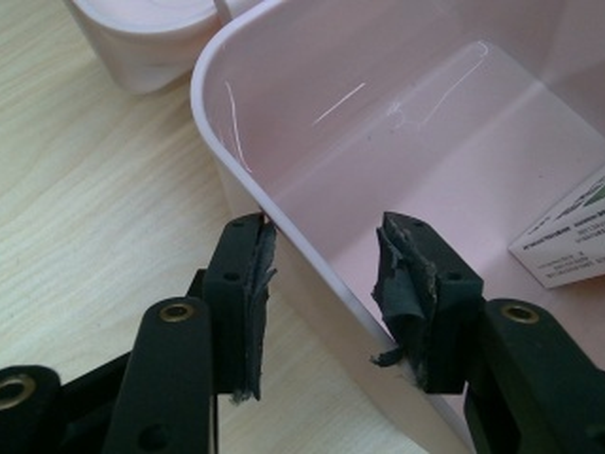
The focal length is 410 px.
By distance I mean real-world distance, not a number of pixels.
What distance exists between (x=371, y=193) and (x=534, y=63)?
134 mm

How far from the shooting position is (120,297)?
20.7 centimetres

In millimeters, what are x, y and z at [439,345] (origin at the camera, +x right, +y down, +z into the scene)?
(26, 22, 77)

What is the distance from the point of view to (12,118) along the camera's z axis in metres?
0.231

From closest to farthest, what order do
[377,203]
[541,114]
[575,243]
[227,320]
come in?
[227,320] → [575,243] → [377,203] → [541,114]

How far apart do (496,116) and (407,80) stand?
0.192ft

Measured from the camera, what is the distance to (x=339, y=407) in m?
0.200

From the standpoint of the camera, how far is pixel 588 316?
215 millimetres

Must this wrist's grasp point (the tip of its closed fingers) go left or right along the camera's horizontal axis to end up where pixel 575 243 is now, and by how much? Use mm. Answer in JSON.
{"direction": "right", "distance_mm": 116}

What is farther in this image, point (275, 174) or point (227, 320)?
point (275, 174)

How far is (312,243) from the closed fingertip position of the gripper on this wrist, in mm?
108

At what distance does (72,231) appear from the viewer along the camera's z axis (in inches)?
8.46

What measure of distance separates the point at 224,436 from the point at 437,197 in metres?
0.167

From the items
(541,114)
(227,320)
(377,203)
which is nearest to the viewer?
(227,320)

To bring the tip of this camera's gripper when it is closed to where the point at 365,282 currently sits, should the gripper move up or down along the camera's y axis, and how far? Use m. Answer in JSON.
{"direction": "down", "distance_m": 0.022}

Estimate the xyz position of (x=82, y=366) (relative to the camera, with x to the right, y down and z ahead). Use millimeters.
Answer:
(-108, 68, 197)

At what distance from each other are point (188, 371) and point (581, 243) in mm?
188

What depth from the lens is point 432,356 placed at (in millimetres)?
78

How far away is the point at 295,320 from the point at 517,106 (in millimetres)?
187

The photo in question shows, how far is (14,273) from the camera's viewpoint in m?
0.207

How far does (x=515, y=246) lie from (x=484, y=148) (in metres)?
0.062

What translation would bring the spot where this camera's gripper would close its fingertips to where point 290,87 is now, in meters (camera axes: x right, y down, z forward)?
(-0.011, -0.068, 0.065)

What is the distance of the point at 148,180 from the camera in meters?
0.226

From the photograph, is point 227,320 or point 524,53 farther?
point 524,53

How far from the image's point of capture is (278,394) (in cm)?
20.0

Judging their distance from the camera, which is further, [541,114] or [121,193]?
[541,114]

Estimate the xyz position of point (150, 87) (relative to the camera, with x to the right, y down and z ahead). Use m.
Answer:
(-0.088, -0.081, 0.235)
